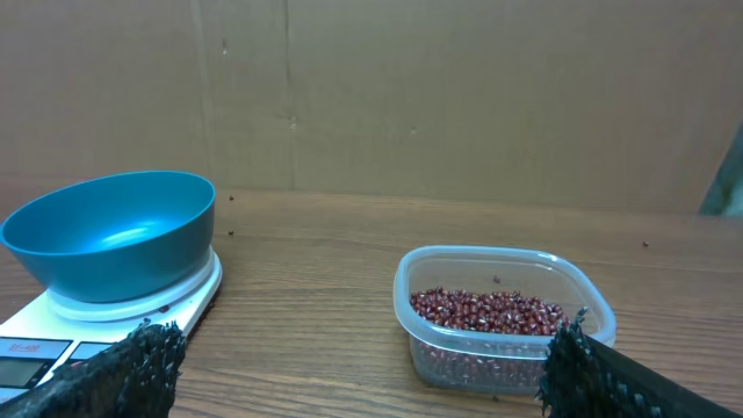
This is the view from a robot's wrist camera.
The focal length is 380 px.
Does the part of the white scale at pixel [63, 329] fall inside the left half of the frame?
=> yes
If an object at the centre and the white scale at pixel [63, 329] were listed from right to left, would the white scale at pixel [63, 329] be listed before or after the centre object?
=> after
